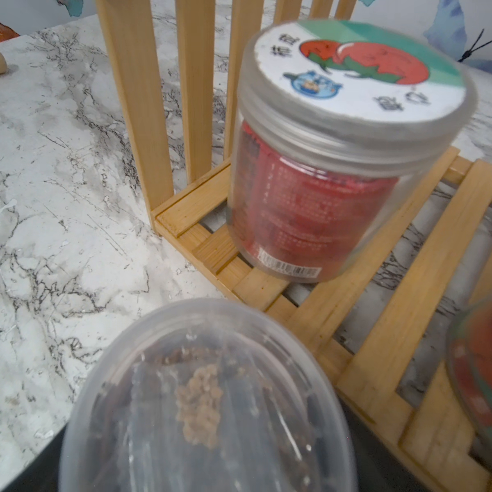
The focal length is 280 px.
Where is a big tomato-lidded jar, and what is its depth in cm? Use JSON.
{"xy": [358, 103], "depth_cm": 8.6}
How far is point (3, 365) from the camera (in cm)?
14.6
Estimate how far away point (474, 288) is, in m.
0.153
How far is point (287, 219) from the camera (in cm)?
11.8
